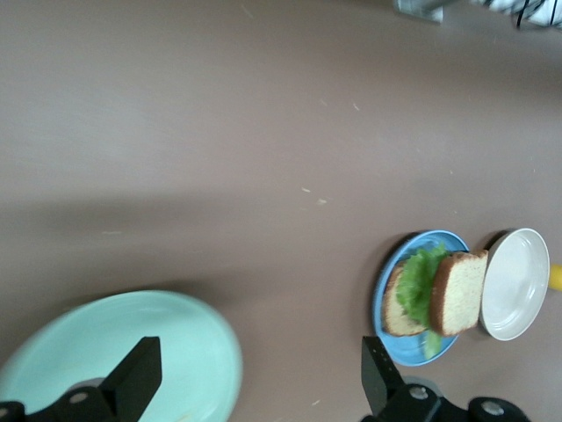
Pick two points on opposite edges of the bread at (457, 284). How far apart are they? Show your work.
Real size ≈ 11.0 cm
Opposite edges: (450, 335), (463, 252)
Size in pixels = sqrt((463 - 450)^2 + (335 - 252)^2) = 84 px
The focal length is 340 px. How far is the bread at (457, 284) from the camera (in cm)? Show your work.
Distance from the camera = focal length * real size / size in pixels = 340 * 11.0 / 84 = 44.5 cm
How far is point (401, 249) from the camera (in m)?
0.436
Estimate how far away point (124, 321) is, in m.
0.307
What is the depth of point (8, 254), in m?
0.266
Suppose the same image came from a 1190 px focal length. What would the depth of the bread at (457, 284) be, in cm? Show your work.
Distance from the camera = focal length * real size / size in pixels = 1190 * 11.0 / 84 = 155.8 cm
